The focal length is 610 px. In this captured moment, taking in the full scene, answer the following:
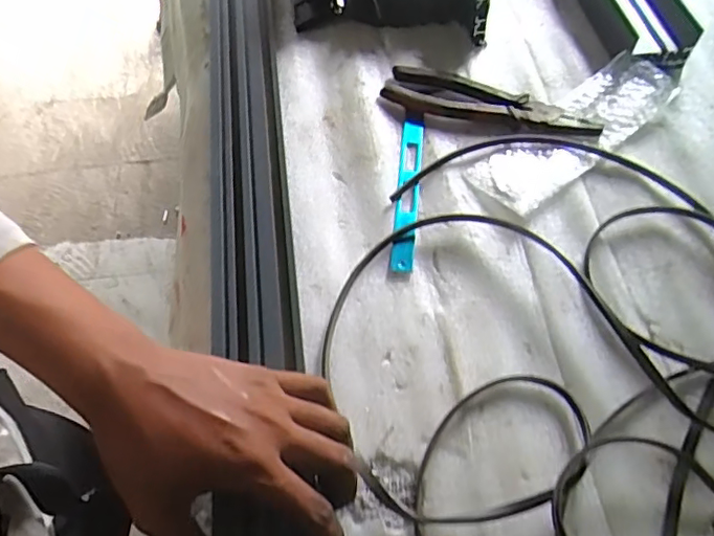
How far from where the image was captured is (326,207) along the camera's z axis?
548 millimetres

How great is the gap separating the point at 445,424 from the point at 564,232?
0.683ft

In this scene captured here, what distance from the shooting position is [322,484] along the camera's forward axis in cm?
38.1

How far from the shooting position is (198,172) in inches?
23.29

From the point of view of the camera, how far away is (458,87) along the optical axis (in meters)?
0.62

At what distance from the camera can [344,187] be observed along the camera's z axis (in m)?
0.55

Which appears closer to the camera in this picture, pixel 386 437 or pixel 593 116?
pixel 386 437

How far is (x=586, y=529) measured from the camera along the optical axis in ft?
1.32

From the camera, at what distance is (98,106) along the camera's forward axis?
222.1 cm

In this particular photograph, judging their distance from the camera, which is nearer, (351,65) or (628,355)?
(628,355)

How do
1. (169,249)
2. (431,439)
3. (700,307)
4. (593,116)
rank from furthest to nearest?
(169,249), (593,116), (700,307), (431,439)

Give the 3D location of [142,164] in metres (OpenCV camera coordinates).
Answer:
(-0.710, -0.342, 2.034)

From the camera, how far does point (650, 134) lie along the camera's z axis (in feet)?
1.96

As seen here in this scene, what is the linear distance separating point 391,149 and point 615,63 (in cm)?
25.4

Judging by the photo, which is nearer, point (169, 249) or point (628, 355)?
point (628, 355)

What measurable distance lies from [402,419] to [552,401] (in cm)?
11.1

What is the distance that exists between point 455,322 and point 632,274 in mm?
160

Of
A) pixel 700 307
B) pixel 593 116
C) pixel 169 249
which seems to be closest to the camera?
pixel 700 307

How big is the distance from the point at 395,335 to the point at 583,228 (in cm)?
19.6

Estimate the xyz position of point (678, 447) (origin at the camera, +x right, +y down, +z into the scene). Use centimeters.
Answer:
(22.3, 12.5, 42.5)

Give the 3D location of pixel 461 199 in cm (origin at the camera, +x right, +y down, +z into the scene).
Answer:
(9.4, -6.2, 55.3)

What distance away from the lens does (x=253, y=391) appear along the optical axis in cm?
38.0

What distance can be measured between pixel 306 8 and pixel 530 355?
46.9cm
